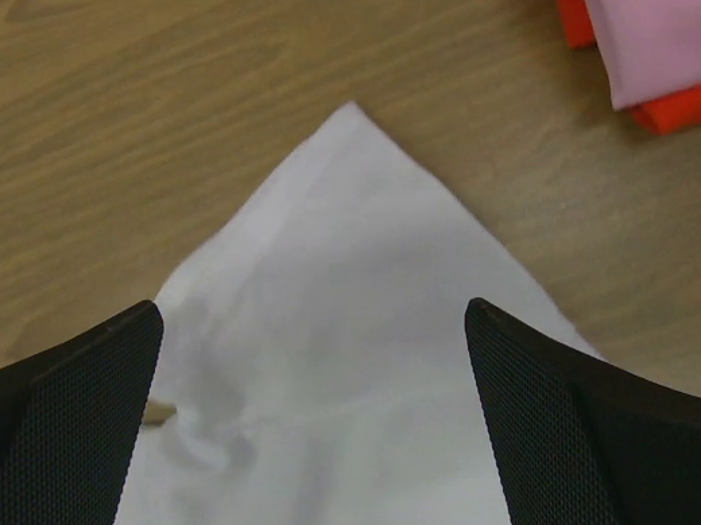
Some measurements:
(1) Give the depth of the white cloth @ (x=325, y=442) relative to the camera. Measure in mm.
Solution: 239 mm
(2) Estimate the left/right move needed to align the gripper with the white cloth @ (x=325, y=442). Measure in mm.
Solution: right: 3 mm
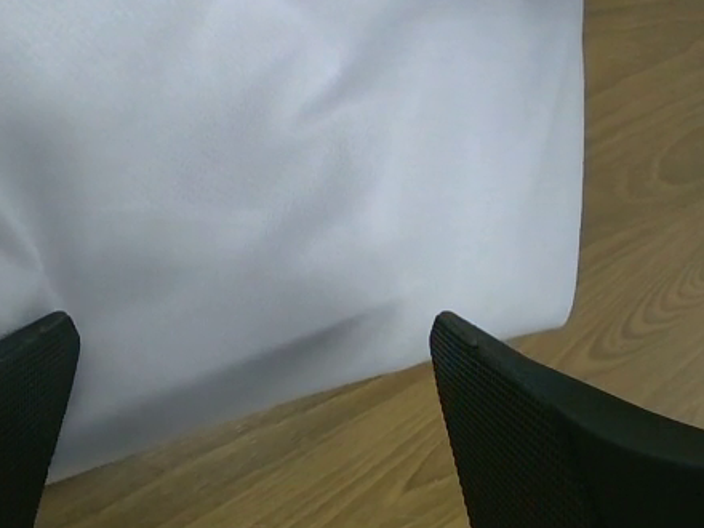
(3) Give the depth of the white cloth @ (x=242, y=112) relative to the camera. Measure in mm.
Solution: 154 mm
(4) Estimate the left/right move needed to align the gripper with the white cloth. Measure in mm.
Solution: left: 2 mm
